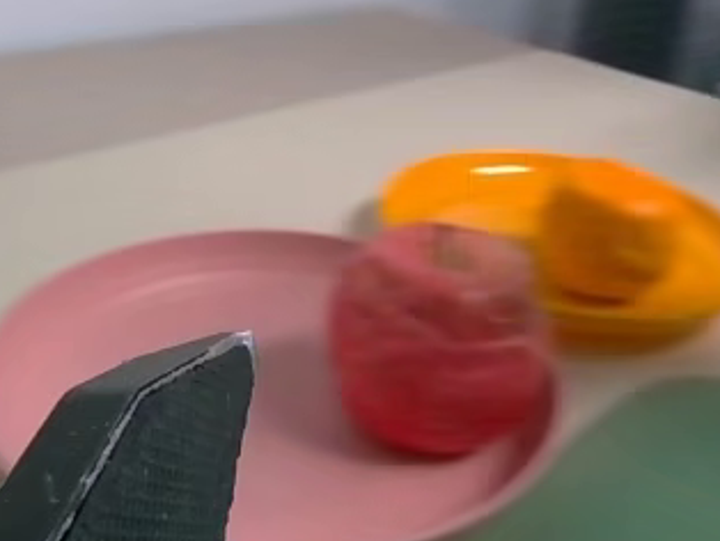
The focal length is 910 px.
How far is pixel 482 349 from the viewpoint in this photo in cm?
27.8

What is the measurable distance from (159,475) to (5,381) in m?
0.242

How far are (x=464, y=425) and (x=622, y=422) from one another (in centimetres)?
7.5

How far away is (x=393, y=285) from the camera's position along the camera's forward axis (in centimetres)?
28.7

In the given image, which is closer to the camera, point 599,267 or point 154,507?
point 154,507

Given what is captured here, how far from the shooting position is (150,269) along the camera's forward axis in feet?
1.217

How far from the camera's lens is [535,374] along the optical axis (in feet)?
0.973

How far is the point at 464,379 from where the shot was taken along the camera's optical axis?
0.917 feet

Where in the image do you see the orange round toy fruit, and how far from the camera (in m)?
(611, 230), 0.387 m

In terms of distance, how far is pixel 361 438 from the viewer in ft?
1.008

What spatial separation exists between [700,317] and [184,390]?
341 millimetres

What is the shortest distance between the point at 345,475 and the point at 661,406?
13.0 cm

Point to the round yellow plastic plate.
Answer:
(718, 267)

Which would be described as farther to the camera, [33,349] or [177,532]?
[33,349]

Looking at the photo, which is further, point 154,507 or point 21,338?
point 21,338

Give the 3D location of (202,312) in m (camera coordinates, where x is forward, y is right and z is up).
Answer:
(0.363, -0.060, -0.017)

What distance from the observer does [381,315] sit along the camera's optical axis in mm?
285

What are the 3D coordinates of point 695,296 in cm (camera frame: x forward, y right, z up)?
(41.7, 16.1, -1.3)

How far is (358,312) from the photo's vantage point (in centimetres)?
29.0
